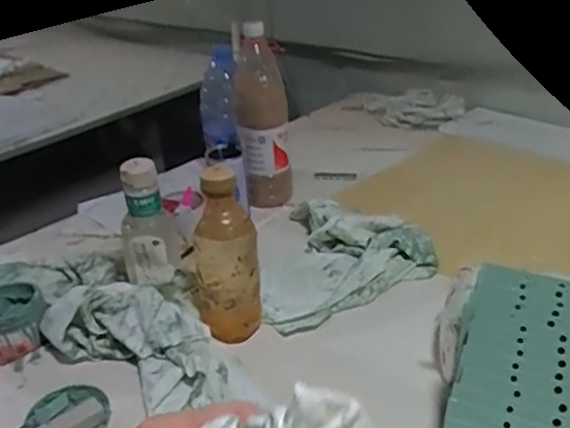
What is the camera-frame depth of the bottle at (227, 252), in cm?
69.8
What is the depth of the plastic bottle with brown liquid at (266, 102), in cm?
100.0
